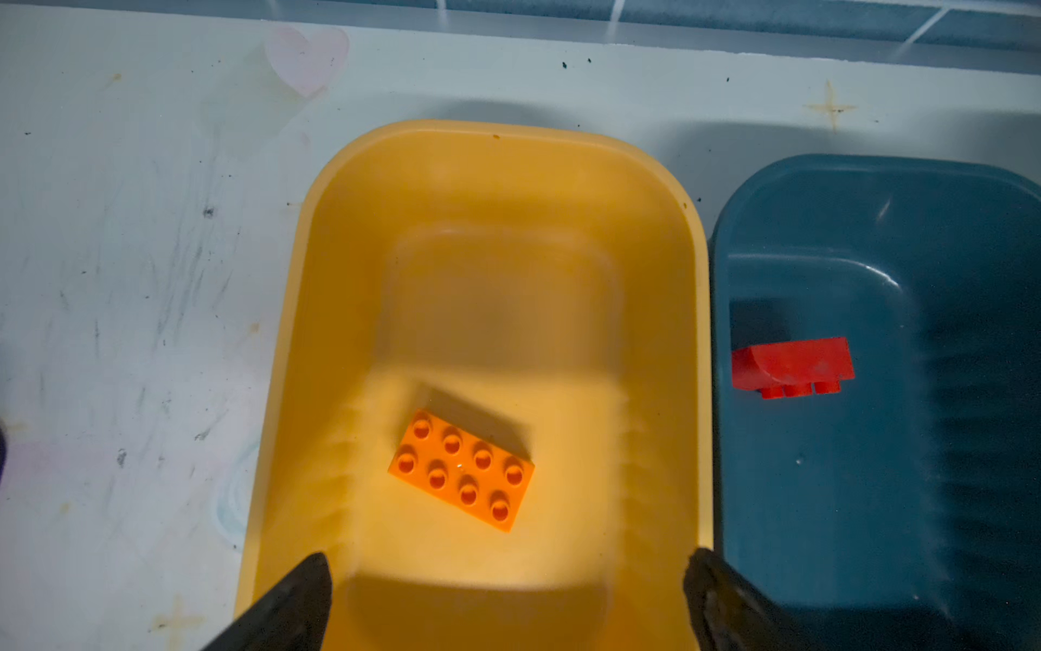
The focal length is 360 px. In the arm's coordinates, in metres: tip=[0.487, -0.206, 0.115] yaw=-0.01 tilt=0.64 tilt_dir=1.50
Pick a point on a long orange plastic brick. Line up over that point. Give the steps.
Long orange plastic brick: at (446, 462)
Where the gripper would land: (496, 501)
Gap right in the picture ≈ -0.024 m
Gap up in the picture ≈ 0.017 m
Picture right, in the arm's axes = (cos(yaw), sin(yaw)) = (cos(-0.01), sin(-0.01)) = (1.000, -0.010)
Picture up, in the arm's axes = (-sin(yaw), cos(yaw)) = (0.010, 1.000)
Move = gap right × picture right + gap up × picture up = -0.024 × (1.000, -0.010) + 0.017 × (0.010, 1.000) = (-0.024, 0.017) m
New position = tip + move = (0.487, -0.206) + (-0.024, 0.017) = (0.463, -0.189) m
Length of the move = √((-0.024)² + 0.017²) = 0.029 m
Lined up before the move (within 0.02 m)? 0.029 ≥ 0.02, so no
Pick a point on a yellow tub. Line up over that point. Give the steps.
Yellow tub: at (496, 292)
Where the gripper would land: (496, 501)
Gap right in the picture ≈ 0.000 m
Gap up in the picture ≈ 0.101 m
Picture right, in the arm's axes = (cos(yaw), sin(yaw)) = (cos(-0.01), sin(-0.01)) = (1.000, -0.010)
Picture up, in the arm's axes = (-sin(yaw), cos(yaw)) = (0.010, 1.000)
Move = gap right × picture right + gap up × picture up = 0.000 × (1.000, -0.010) + 0.101 × (0.010, 1.000) = (0.001, 0.101) m
New position = tip + move = (0.487, -0.206) + (0.001, 0.101) = (0.488, -0.105) m
Length of the move = √(0.001² + 0.101²) = 0.101 m
Lined up before the move (within 0.02 m)? 0.101 ≥ 0.02, so no
